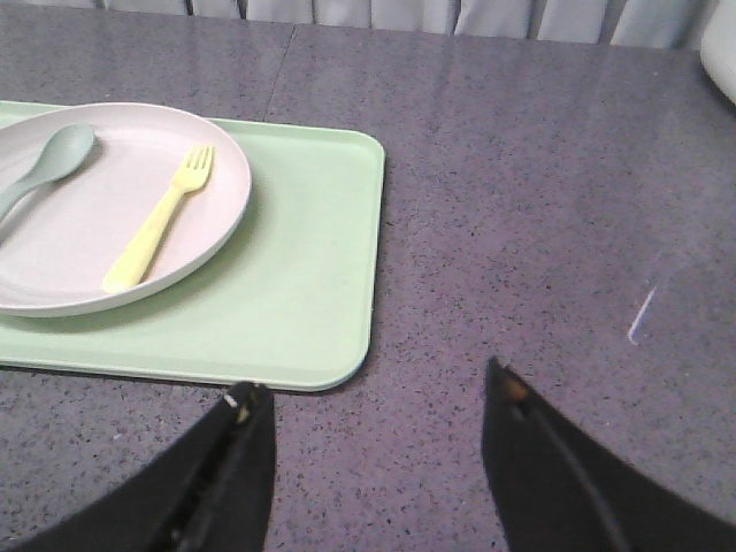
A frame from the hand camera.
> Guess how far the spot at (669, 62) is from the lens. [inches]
Approximately 25.5 inches.
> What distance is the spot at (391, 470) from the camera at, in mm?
Its depth is about 299 millimetres.
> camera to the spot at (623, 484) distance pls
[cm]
Roughly 7.3 centimetres from the viewpoint.
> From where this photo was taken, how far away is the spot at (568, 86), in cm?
It's 59.9 centimetres away.
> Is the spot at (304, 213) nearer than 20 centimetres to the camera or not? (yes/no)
no
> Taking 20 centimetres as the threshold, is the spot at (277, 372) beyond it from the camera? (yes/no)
yes
